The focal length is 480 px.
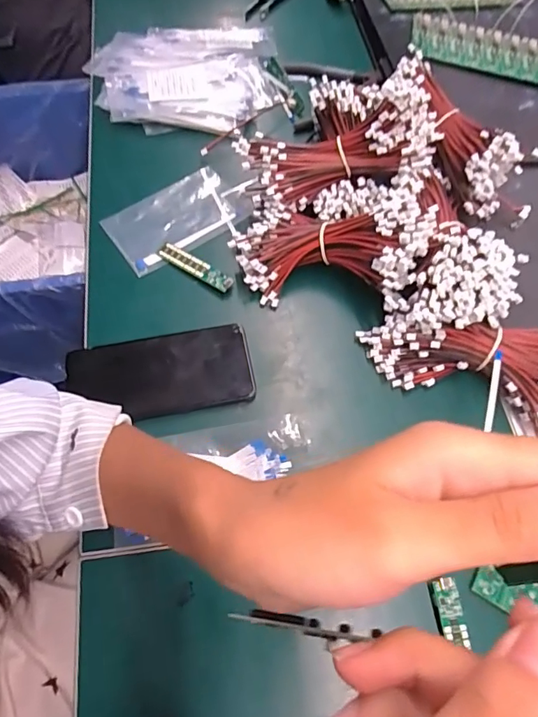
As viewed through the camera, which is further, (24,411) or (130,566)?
(130,566)

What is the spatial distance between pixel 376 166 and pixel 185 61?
0.272 metres

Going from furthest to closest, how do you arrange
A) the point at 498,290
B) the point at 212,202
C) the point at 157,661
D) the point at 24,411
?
the point at 212,202 → the point at 498,290 → the point at 157,661 → the point at 24,411

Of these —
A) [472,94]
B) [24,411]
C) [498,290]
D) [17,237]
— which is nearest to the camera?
[24,411]

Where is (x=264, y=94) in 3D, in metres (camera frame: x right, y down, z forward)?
(-0.006, -0.306, 0.549)

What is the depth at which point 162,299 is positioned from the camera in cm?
43.8

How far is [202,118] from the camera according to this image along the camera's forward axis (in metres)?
0.521

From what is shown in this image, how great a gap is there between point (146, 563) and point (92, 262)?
285mm

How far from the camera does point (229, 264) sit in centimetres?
45.9

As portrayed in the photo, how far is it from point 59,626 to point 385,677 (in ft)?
1.259

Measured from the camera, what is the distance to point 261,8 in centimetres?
61.8

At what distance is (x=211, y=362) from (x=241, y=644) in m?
0.208

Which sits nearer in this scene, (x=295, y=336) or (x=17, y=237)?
(x=295, y=336)

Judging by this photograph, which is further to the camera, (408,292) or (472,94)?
(472,94)

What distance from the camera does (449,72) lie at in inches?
21.28

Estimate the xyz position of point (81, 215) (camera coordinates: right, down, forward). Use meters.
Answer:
(-0.336, -0.258, 0.846)

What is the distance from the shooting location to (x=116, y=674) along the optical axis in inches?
12.38

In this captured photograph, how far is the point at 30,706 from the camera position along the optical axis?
396 mm

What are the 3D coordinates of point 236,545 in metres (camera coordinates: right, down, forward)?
(-0.010, 0.056, 0.144)

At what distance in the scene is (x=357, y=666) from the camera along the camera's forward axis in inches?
5.00

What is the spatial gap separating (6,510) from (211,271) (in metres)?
0.260

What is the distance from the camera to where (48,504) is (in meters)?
0.274

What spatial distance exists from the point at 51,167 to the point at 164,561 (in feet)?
2.591
